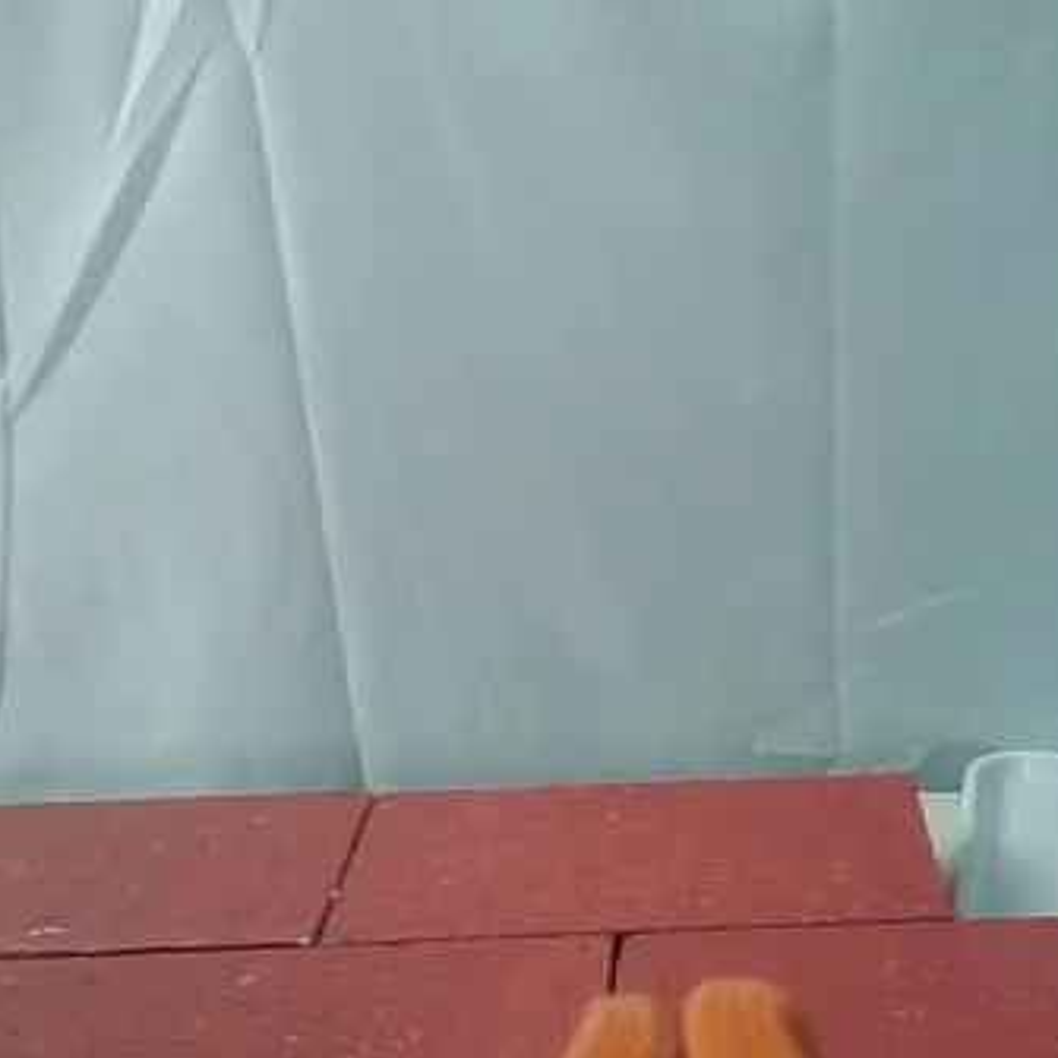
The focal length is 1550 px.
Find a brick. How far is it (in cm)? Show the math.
Pixel: (696, 851)
Opposite edges: (352, 869), (929, 844)
Size in the image = √((929 − 352)² + (869 − 844)²) = 578 px
Physical size ≈ 23.4 cm
Distance = focal length × physical size ÷ size in the image = 1550 × 23.4 ÷ 578 = 62.8 cm
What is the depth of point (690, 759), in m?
0.801
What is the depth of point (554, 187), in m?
0.684
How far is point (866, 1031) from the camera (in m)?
0.522
